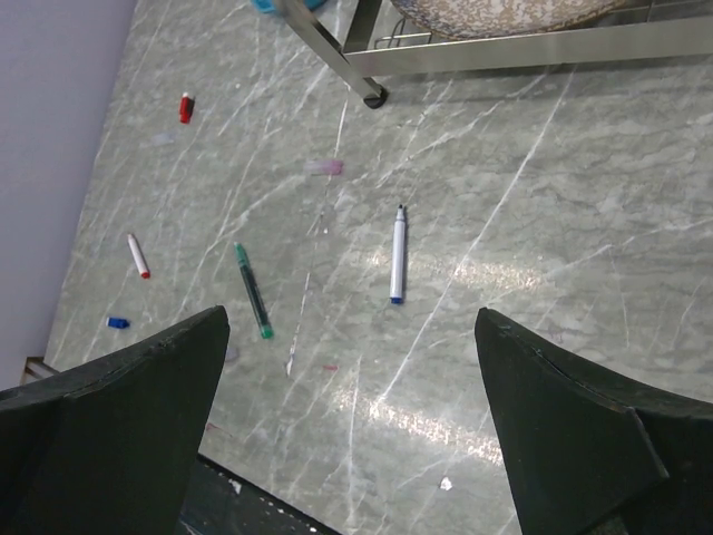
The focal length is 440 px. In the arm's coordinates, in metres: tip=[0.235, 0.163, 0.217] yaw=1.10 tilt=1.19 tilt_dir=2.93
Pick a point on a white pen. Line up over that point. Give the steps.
White pen: pixel (399, 227)
Going straight down, the gripper lands at: (515, 347)
Gap right in the picture ≈ -0.090 m
Gap up in the picture ≈ 0.104 m
Picture right, in the arm's axes = (cos(yaw), sin(yaw)) = (cos(1.10), sin(1.10)) = (0.454, 0.891)
Picture up, in the arm's axes = (-sin(yaw), cos(yaw)) = (-0.891, 0.454)
Move = gap right × picture right + gap up × picture up = -0.090 × (0.454, 0.891) + 0.104 × (-0.891, 0.454) = (-0.134, -0.033) m
New position = tip + move = (0.235, 0.163) + (-0.134, -0.033) = (0.101, 0.130) m
Length of the move = √((-0.134)² + (-0.033)²) = 0.138 m
Lined up before moving (within 0.02 m)? 0.138 ≥ 0.02, so no
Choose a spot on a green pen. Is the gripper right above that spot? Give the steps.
Green pen: pixel (259, 309)
Going straight down, the gripper lands at: (515, 347)
Gap right in the picture ≈ -0.253 m
Gap up in the picture ≈ 0.044 m
Picture right, in the arm's axes = (cos(yaw), sin(yaw)) = (cos(1.10), sin(1.10)) = (0.454, 0.891)
Picture up, in the arm's axes = (-sin(yaw), cos(yaw)) = (-0.891, 0.454)
Move = gap right × picture right + gap up × picture up = -0.253 × (0.454, 0.891) + 0.044 × (-0.891, 0.454) = (-0.154, -0.205) m
New position = tip + move = (0.235, 0.163) + (-0.154, -0.205) = (0.081, -0.042) m
Length of the move = √((-0.154)² + (-0.205)²) = 0.256 m
Lined up (within 0.02 m)? 0.256 ≥ 0.02, so no
